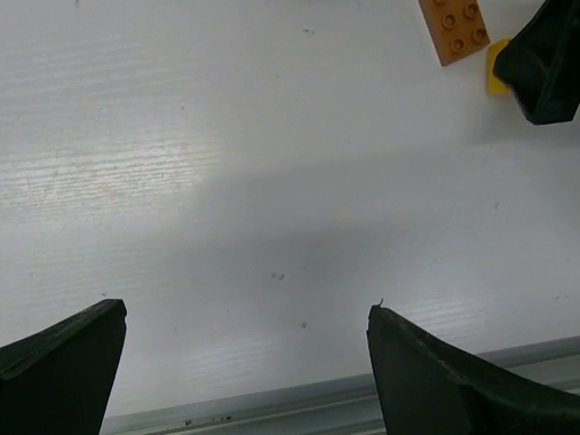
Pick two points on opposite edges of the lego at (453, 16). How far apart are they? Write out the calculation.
True size: about 3.3 cm
Opposite edges: (428, 25), (479, 7)
Size in the image = sqrt((479 - 428)^2 + (25 - 7)^2) = 54 px
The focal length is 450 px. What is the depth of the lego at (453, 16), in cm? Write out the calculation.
Distance from the camera = focal length * true size / size in the image = 450 * 3.3 / 54 = 27.5 cm
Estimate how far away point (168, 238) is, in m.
0.298
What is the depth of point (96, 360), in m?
0.126
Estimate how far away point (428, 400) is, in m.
0.094
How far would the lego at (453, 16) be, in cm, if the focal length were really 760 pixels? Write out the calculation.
Distance from the camera = focal length * true size / size in the image = 760 * 3.3 / 54 = 46.4 cm
